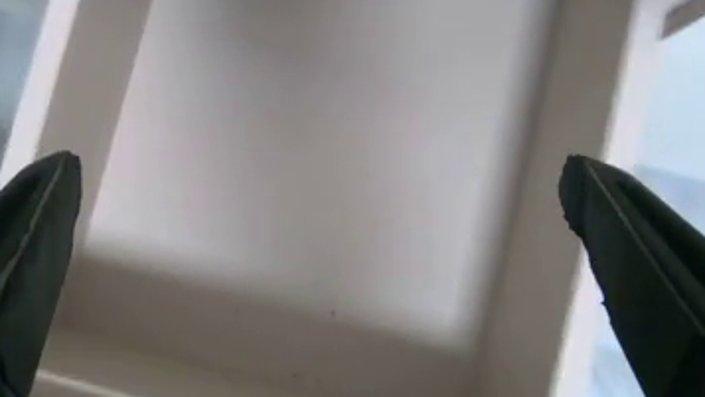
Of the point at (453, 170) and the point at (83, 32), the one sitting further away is the point at (453, 170).
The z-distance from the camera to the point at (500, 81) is 505 mm.
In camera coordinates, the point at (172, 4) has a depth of 498 mm.
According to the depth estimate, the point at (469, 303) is 503 mm from the camera.
